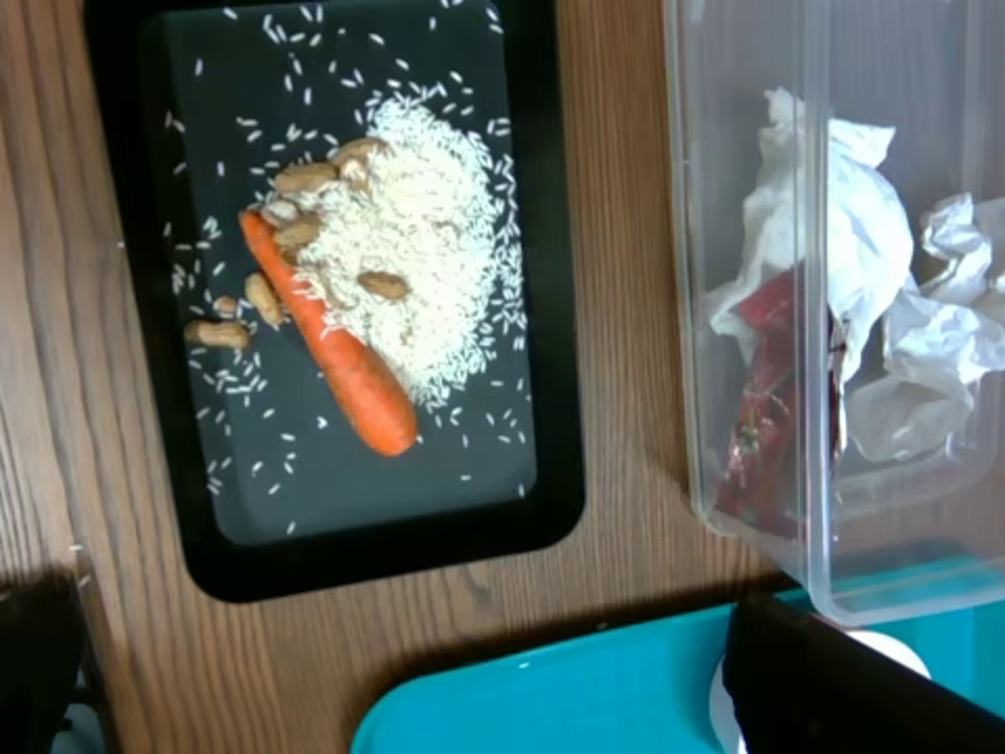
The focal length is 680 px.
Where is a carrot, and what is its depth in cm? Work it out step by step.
Location: (365, 386)
Edge pixels: (247, 212), (405, 449)
Size in pixels = √((405 − 247)² + (449 − 212)²) = 285 px
True size ≈ 12.8 cm
Depth = focal length × true size / size in pixels = 680 × 12.8 / 285 = 30.5 cm
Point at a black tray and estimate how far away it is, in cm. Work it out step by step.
Location: (369, 516)
Edge pixels: (140, 302), (570, 271)
Size in pixels = √((570 − 140)² + (302 − 271)²) = 431 px
True size ≈ 20.4 cm
Depth = focal length × true size / size in pixels = 680 × 20.4 / 431 = 32.2 cm
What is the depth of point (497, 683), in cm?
37.5
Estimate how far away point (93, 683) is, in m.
0.336
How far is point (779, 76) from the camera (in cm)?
30.0
